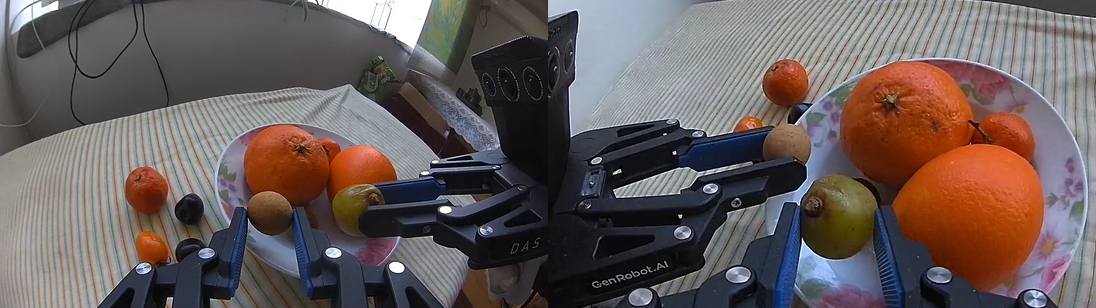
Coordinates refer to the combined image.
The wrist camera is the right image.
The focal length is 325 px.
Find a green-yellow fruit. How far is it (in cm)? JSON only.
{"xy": [838, 223], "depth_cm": 11.1}
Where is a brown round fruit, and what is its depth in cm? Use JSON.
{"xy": [786, 143], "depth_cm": 16.4}
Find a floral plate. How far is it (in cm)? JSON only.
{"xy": [1062, 136], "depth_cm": 14.9}
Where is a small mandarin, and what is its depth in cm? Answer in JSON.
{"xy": [1007, 134], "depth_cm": 15.0}
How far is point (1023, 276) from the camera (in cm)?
11.9
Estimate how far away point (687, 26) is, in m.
0.47
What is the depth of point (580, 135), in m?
0.16
